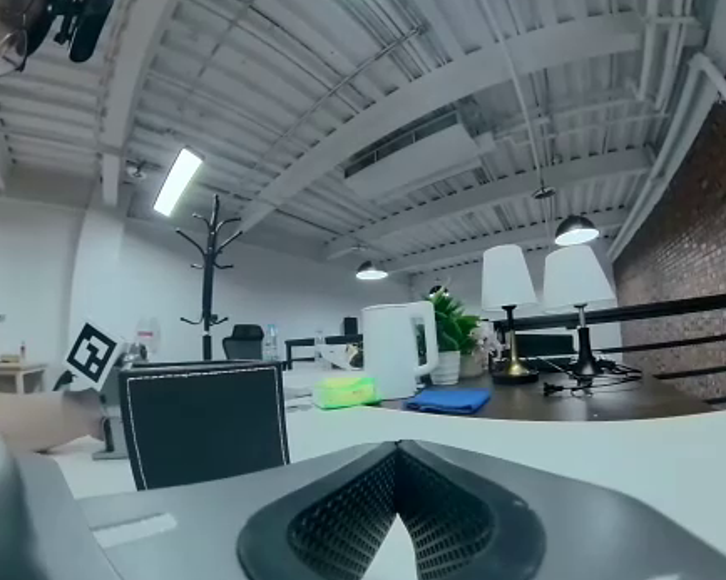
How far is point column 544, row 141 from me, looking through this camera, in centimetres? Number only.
235.6
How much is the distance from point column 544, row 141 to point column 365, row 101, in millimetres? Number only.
2084
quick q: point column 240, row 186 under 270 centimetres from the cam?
no
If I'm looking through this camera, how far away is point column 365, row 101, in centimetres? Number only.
223.8
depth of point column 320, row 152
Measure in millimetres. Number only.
2636
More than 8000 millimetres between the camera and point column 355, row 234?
no
